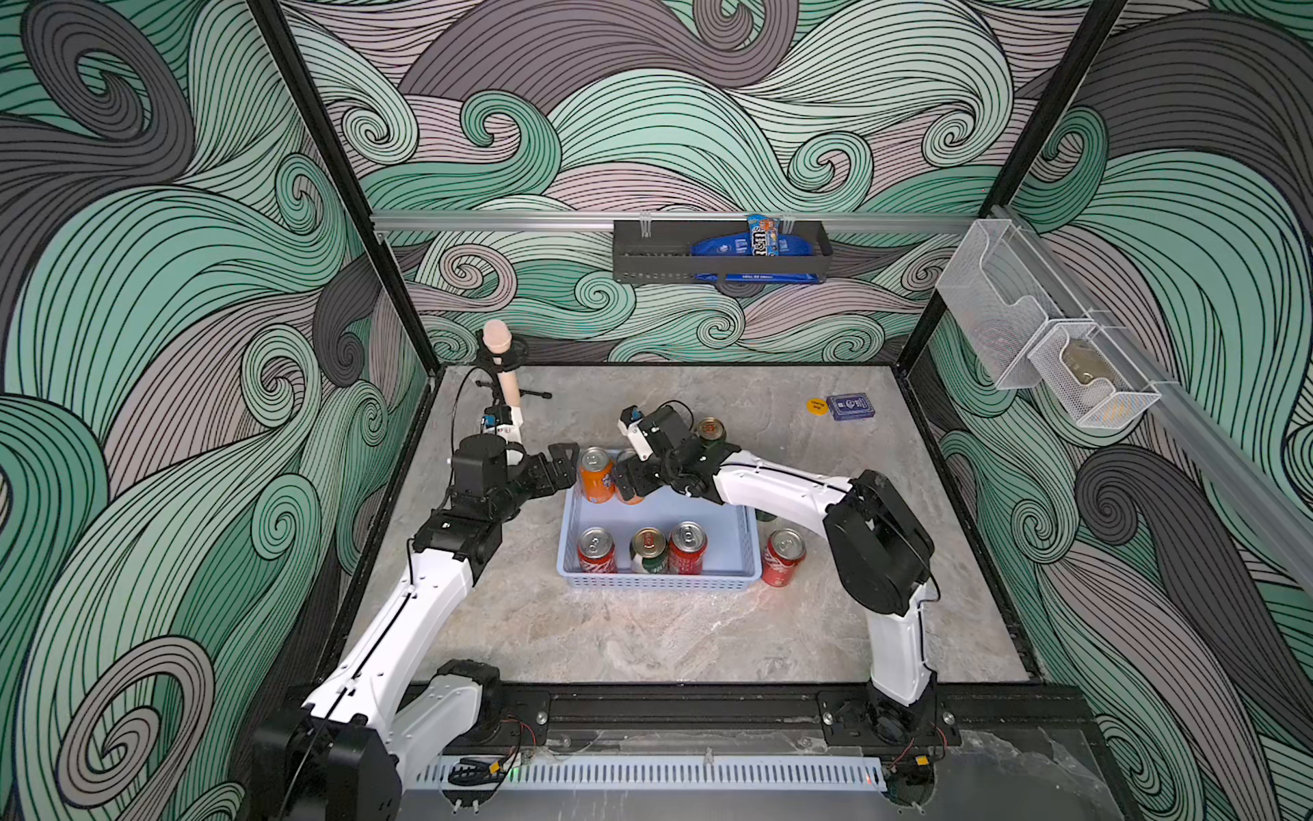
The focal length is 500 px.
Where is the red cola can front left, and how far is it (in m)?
(596, 546), 0.809 m
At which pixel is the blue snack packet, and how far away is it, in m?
(764, 236), 0.919 m
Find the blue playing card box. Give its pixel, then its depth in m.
(855, 405), 1.133 m
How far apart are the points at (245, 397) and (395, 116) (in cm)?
51.9
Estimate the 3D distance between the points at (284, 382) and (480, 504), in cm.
42.8
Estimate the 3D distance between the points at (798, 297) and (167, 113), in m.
1.070
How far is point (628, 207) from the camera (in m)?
0.975
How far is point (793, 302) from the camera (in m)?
1.149
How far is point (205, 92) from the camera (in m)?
0.637
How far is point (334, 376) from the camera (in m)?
0.896
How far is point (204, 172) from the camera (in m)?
0.634
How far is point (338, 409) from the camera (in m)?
0.907
